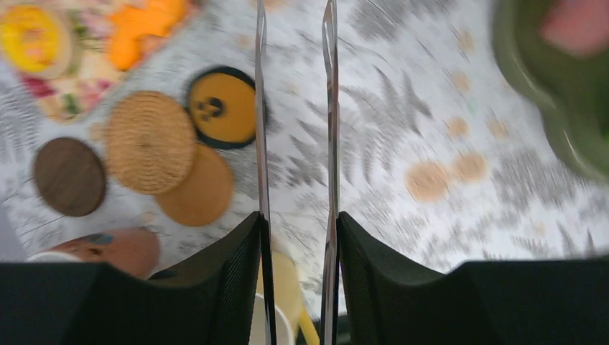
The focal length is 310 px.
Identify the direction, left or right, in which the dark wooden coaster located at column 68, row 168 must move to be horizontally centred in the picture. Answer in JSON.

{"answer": "right"}

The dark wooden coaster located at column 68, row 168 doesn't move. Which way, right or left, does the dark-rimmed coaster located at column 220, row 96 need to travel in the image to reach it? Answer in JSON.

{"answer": "left"}

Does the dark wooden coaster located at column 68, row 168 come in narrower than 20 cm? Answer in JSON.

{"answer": true}

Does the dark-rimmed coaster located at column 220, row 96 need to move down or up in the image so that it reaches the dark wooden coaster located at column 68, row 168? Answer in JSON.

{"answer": "down"}

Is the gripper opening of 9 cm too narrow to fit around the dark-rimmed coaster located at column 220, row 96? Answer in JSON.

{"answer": false}

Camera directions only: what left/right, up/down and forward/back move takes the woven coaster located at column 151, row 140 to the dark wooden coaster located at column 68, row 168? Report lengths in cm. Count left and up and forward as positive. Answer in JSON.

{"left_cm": 10, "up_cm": -3, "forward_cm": 2}

